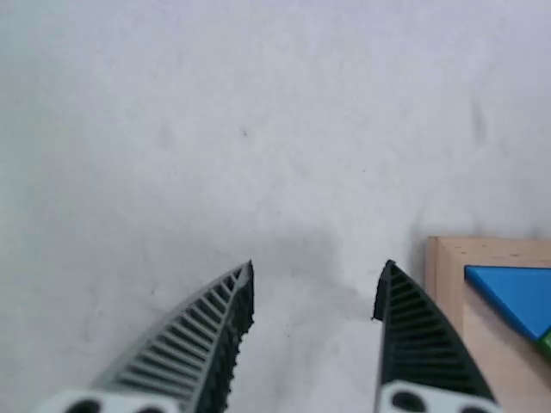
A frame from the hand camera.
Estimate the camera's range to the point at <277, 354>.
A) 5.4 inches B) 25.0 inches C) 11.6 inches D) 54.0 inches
A
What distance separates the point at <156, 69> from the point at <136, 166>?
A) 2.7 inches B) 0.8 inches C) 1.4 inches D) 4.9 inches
C
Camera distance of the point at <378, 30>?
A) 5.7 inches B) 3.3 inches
A
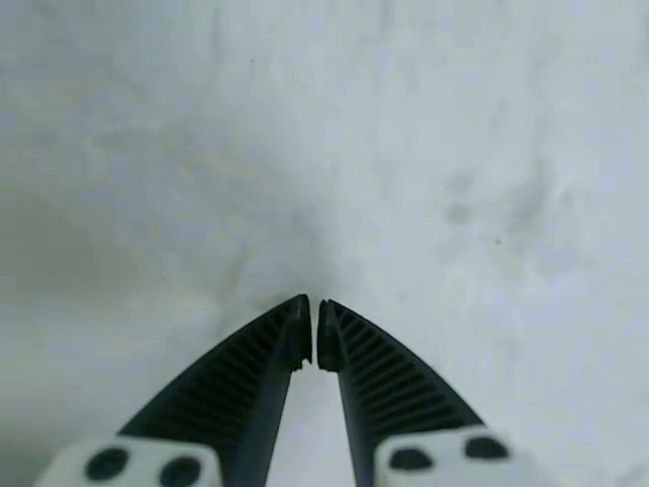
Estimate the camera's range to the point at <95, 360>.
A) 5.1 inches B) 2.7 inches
A
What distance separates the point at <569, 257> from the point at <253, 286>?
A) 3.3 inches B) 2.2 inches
A
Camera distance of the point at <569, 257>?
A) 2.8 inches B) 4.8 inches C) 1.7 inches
B
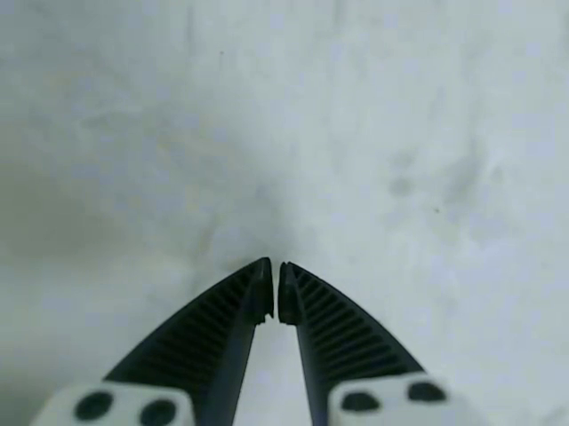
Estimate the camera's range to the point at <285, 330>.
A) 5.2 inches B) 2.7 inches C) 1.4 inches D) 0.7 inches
A
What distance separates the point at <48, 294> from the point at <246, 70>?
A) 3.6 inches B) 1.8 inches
A
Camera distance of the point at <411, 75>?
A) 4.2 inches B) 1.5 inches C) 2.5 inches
A
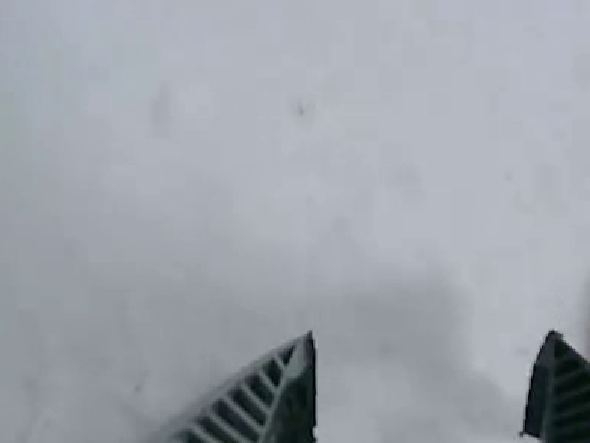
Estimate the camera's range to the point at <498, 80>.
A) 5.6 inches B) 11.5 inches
A
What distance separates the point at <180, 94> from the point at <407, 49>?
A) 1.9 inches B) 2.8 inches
A
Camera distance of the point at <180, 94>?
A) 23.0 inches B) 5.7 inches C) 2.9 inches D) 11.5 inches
B
